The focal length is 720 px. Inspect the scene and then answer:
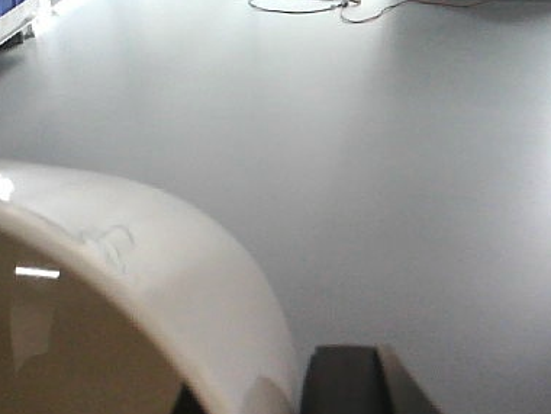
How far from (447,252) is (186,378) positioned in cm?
179.9

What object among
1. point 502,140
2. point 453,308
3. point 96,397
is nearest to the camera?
point 96,397

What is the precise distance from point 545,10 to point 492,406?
8.022 ft

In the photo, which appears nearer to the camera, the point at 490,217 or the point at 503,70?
the point at 490,217

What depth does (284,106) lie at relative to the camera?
254.5 cm

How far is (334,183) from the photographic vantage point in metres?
2.11

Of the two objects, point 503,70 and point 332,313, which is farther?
point 503,70

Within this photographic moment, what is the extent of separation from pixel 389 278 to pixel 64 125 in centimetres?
131.6

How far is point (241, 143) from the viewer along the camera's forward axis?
233.5cm

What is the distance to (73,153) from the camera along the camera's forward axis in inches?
90.68

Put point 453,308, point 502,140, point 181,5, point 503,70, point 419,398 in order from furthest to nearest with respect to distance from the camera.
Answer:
1. point 181,5
2. point 503,70
3. point 502,140
4. point 453,308
5. point 419,398

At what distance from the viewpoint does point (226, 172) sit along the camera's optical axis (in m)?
2.18

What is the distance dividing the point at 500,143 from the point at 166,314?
7.609 ft

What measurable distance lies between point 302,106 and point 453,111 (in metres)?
0.53

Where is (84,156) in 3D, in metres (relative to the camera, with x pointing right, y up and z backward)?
(-0.606, 0.163, -2.292)

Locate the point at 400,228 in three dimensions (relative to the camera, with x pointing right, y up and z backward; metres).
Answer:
(0.339, -0.058, -1.911)

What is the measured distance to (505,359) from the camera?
1506 millimetres

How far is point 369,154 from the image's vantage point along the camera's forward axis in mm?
2249

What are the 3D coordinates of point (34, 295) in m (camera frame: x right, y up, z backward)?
(-0.051, -0.019, -0.154)

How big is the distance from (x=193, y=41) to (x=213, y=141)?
914 millimetres

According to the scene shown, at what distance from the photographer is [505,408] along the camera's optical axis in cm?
138.0

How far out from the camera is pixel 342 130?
7.840 ft

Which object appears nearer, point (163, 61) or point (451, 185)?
point (451, 185)
